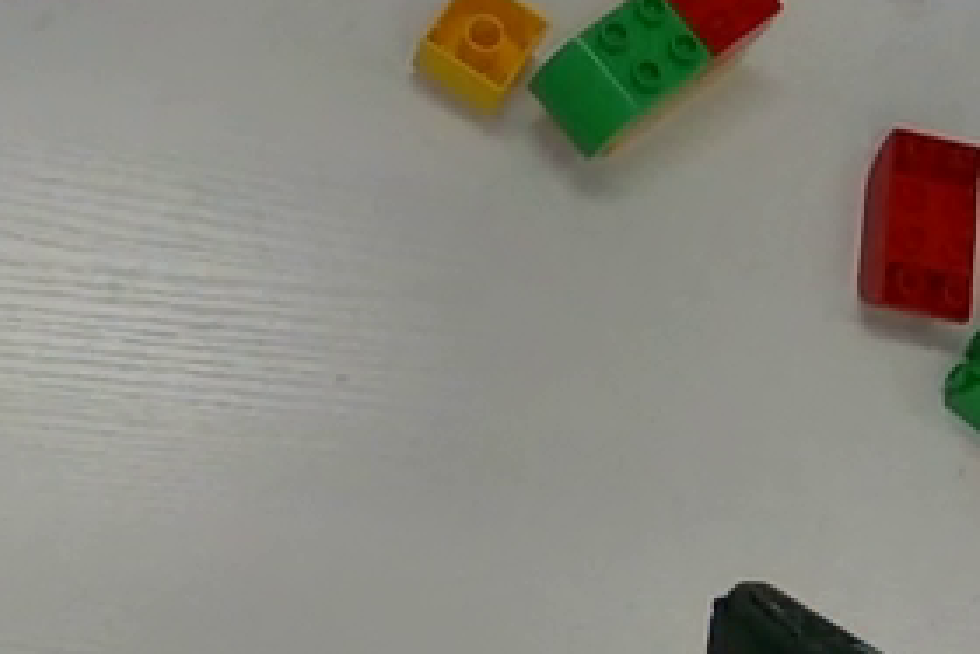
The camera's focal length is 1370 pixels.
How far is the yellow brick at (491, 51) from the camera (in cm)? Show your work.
Real size ≈ 3.2 cm
Edge pixels: (441, 18), (523, 72)
Size in the image = √((523 - 441)² + (72 - 18)²) = 98 px
Distance from the camera = focal length × real size / size in the image = 1370 × 3.2 / 98 = 44.7 cm
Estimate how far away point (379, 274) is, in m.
0.440
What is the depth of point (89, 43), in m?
0.443
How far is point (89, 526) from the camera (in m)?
0.413
